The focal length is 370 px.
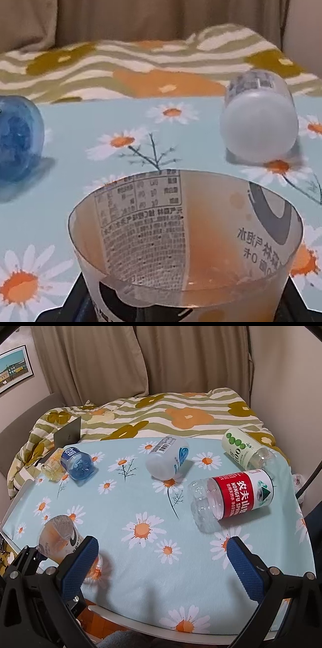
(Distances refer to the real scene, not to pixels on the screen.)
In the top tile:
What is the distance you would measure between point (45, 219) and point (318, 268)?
170mm

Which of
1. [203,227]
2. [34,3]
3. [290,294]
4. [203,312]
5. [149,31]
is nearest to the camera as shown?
[203,312]

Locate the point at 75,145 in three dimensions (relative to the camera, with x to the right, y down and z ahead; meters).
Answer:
(-0.075, -0.015, 0.322)

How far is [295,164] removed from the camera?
289 mm

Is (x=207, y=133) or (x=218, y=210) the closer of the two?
(x=218, y=210)

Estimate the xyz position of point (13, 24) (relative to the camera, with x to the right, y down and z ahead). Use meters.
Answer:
(-0.611, -0.568, 1.384)

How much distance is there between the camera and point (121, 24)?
153.4 cm

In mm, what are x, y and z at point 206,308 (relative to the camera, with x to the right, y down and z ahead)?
(10, 32, 77)

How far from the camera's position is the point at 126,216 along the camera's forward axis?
115 mm

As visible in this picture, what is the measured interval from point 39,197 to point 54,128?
115mm

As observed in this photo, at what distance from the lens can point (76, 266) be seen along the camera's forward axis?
0.197 metres

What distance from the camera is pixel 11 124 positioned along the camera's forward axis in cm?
25.5

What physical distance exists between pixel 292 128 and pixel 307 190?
49mm

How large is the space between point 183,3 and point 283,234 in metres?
1.648

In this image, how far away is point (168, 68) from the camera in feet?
3.700

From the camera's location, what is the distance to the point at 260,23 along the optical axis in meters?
1.553

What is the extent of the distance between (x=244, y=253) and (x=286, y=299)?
21mm

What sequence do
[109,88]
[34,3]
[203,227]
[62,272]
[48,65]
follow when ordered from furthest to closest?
[34,3] > [48,65] > [109,88] > [62,272] > [203,227]

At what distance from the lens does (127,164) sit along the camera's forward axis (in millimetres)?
290

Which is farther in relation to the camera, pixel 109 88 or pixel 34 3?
pixel 34 3

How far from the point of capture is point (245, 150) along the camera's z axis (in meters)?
0.281

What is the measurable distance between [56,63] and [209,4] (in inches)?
30.59

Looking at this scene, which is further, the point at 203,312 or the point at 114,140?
the point at 114,140
